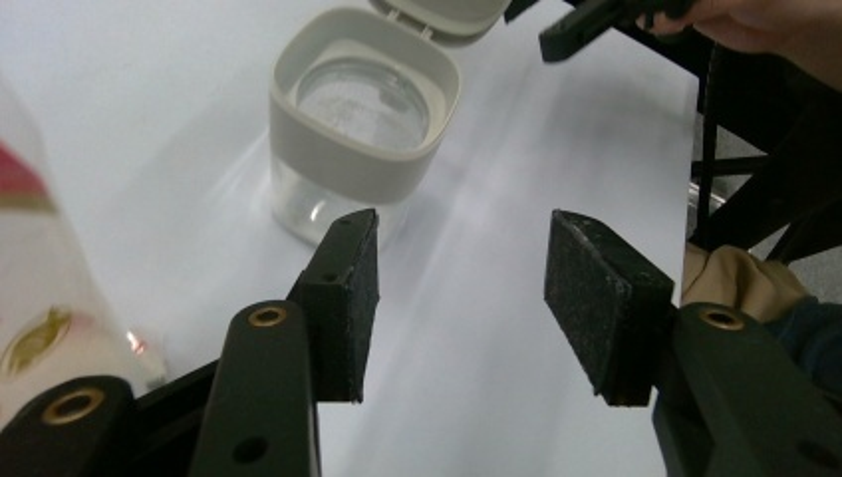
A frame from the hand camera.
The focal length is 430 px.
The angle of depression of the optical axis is 60°.
